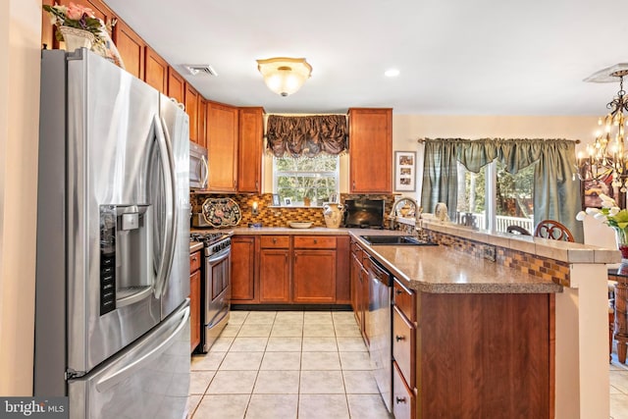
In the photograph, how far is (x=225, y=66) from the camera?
3.07 m

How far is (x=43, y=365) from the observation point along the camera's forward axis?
1176mm

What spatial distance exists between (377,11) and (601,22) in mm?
1566

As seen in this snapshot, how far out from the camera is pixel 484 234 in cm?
202

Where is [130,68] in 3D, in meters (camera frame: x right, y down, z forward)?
(-1.33, -1.02, 2.46)

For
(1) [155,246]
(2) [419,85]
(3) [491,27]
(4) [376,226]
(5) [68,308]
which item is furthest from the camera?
(4) [376,226]

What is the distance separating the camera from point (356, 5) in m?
2.12

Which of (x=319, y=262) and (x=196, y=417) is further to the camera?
(x=319, y=262)

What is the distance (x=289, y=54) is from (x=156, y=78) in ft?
3.72

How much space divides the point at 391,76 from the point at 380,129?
41.1 inches

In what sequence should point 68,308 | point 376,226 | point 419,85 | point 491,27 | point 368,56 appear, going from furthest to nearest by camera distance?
point 376,226 > point 419,85 > point 368,56 > point 491,27 > point 68,308

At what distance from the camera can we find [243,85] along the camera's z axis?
11.7ft

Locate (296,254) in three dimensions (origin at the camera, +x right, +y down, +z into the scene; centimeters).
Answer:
(-20, 53, 395)

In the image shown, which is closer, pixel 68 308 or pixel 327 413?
pixel 68 308

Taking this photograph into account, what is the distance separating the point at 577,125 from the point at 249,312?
5.00m

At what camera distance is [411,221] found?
345cm

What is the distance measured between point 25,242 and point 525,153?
17.2ft

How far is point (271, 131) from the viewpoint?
4453mm

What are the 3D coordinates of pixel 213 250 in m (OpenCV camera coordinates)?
(-0.89, 0.37, 3.02)

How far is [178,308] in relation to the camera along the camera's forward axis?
1818 mm

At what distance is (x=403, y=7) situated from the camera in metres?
2.14

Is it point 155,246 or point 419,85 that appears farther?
point 419,85

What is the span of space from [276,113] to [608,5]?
11.2 feet
